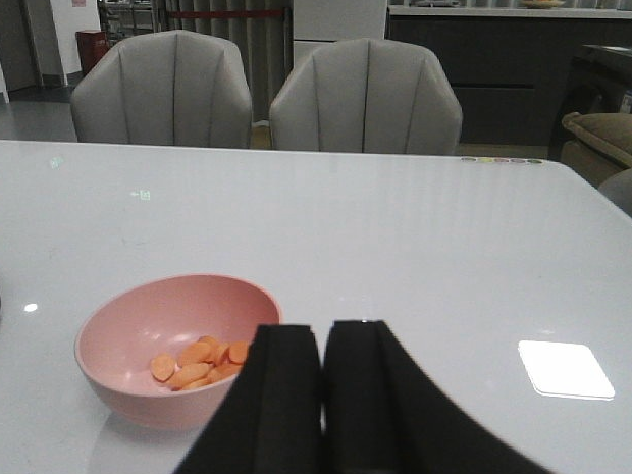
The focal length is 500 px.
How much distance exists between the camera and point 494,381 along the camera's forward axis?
1.254 feet

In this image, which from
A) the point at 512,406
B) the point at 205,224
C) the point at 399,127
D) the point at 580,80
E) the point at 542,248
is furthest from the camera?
the point at 580,80

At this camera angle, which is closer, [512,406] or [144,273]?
[512,406]

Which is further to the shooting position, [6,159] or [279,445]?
[6,159]

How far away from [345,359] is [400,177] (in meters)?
0.71

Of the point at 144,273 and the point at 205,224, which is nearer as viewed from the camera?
the point at 144,273

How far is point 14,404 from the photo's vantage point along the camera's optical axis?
1.154 ft

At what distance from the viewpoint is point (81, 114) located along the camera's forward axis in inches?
51.14

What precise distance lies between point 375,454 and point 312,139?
1.25 metres

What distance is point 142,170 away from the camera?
0.80 meters

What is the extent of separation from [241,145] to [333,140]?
0.24 metres

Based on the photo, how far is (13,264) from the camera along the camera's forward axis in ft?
1.72

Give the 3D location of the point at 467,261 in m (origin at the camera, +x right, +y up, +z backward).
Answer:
(0.164, -0.026, -0.548)

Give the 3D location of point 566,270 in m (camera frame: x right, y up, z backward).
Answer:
(0.262, -0.035, -0.534)

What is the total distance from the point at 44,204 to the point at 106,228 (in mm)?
134

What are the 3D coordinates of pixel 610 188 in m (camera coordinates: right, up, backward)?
(0.421, 0.070, -0.729)

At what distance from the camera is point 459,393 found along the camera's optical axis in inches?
14.52

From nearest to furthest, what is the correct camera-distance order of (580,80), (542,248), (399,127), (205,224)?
1. (542,248)
2. (205,224)
3. (399,127)
4. (580,80)

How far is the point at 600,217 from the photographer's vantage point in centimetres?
66.1

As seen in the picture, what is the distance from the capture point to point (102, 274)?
0.51 meters

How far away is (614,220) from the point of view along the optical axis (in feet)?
2.14

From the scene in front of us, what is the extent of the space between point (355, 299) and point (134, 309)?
201 millimetres

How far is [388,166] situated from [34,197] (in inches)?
21.03
